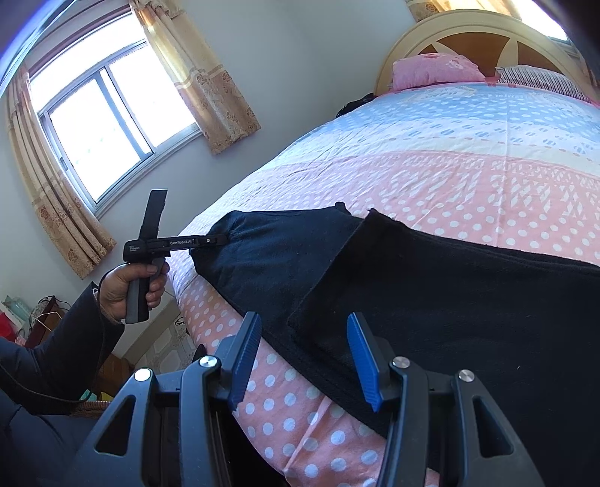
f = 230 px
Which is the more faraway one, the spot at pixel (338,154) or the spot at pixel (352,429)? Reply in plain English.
The spot at pixel (338,154), by depth.
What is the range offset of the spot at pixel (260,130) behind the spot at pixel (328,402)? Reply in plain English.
I'd say 1.372 m.
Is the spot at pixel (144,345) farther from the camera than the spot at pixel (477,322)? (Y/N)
Y.
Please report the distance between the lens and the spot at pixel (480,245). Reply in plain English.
Roughly 0.142 m.
